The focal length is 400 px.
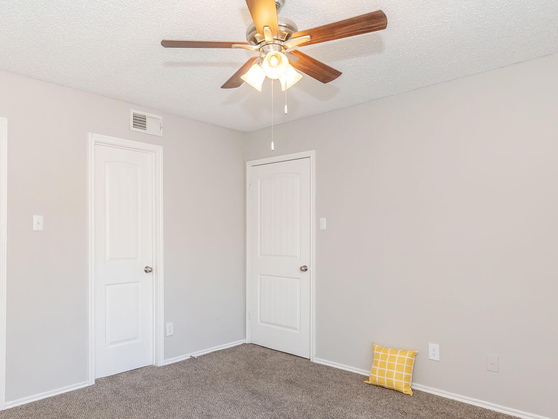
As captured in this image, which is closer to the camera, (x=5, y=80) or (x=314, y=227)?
(x=5, y=80)

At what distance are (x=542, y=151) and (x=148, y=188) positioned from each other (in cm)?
311

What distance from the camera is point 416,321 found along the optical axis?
132 inches

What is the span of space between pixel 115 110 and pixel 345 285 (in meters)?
2.62

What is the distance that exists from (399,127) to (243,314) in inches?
101

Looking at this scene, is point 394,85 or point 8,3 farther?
point 394,85

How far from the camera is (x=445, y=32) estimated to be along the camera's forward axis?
2.56 meters

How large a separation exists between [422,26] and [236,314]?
3.27 meters

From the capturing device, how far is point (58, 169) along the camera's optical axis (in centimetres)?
309

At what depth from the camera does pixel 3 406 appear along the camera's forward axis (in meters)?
2.66

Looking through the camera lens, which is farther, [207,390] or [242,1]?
[207,390]

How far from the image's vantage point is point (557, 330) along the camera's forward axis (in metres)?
2.78

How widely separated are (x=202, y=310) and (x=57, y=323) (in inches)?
57.8

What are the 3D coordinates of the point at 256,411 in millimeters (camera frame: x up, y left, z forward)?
(-1446, 170, 2807)

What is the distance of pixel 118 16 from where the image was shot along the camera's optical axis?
7.21 feet

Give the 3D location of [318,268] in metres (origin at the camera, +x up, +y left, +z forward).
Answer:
(-0.58, -0.37, 4.00)

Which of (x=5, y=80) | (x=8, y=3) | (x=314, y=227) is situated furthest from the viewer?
(x=314, y=227)

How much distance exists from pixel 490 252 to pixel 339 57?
176cm

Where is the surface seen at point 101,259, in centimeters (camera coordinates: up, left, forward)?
(-44, 155, 335)

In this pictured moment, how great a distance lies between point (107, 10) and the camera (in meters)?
2.14

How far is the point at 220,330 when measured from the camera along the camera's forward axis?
14.0 feet

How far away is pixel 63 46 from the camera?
2.51 metres

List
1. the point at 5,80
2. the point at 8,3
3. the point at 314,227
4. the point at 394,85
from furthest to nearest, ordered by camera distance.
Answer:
the point at 314,227, the point at 394,85, the point at 5,80, the point at 8,3
